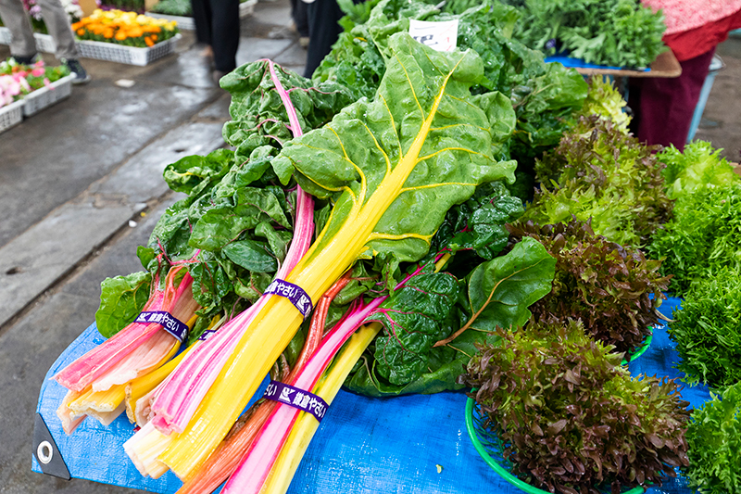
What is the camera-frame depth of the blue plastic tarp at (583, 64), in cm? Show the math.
Edge pixels: (546, 57), (647, 71)
True span parallel to the image plane ≈ 25.1 cm
Span in the image = √((647 − 546)² + (71 − 57)²) = 102 px
Focal length ≈ 660 px
Distance = focal length × true span ÷ span in the image = 660 × 25.1 ÷ 102 = 162.4 cm
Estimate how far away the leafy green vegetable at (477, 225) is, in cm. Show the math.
Edge pixels: (430, 251), (521, 201)
True span parallel to the image plane ≈ 12.3 cm
Span in the image = √((521 − 430)² + (251 − 201)²) = 104 px
Distance = focal length × true span ÷ span in the image = 660 × 12.3 ÷ 104 = 78.1 cm
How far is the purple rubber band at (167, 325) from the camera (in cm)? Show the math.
Edge pixels: (140, 312), (188, 333)
True span parallel to the image plane ≈ 6.2 cm
Span in the image = √((188 − 140)² + (333 − 312)²) = 52 px
Distance = focal length × true span ÷ span in the image = 660 × 6.2 ÷ 52 = 78.7 cm
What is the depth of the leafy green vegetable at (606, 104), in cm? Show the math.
Edge pixels: (585, 99), (631, 119)
True span parallel to the image plane ≈ 9.2 cm
Span in the image = √((631 − 585)² + (119 − 99)²) = 50 px
Distance = focal length × true span ÷ span in the image = 660 × 9.2 ÷ 50 = 121.4 cm
